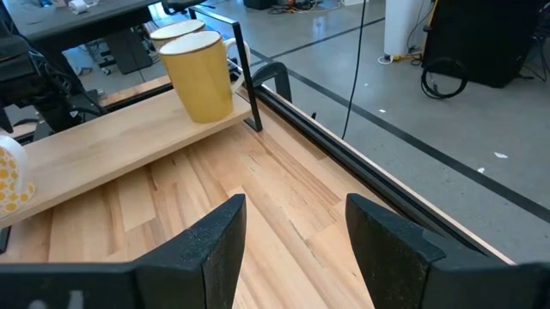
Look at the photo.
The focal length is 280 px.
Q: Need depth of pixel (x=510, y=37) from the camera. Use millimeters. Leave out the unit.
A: 1762
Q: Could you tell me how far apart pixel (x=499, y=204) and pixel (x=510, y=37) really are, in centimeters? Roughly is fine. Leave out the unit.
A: 123
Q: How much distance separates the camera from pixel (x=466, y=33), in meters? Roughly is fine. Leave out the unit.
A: 1.88
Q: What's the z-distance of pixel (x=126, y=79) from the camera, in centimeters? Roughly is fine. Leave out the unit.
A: 290
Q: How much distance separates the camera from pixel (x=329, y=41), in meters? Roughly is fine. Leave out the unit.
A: 3.02
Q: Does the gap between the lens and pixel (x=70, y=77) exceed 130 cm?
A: No.
